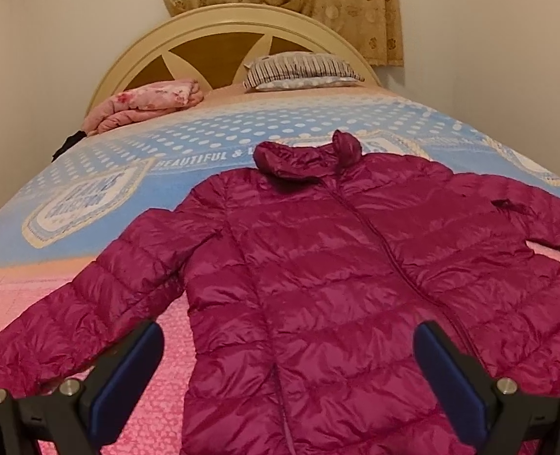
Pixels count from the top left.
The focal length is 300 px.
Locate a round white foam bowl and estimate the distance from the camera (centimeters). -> not in this picture
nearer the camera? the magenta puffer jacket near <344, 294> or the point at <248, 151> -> the magenta puffer jacket near <344, 294>
